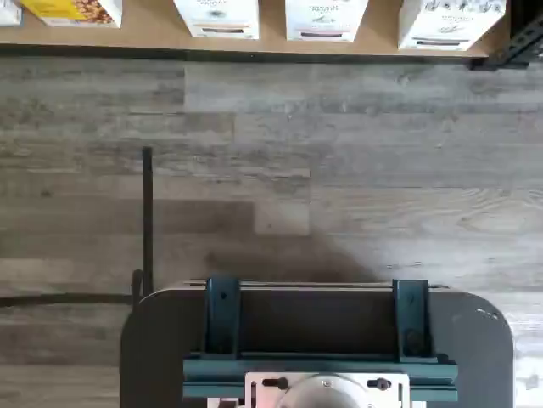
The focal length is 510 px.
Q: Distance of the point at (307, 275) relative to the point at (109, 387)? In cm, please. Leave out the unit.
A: 44.5
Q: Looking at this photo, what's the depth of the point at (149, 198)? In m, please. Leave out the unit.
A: 1.003
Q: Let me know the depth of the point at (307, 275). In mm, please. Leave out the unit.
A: 991
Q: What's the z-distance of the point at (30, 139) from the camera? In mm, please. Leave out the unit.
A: 1008
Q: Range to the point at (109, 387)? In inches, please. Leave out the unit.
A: 39.8
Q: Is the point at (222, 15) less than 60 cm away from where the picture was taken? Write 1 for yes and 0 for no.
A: 0
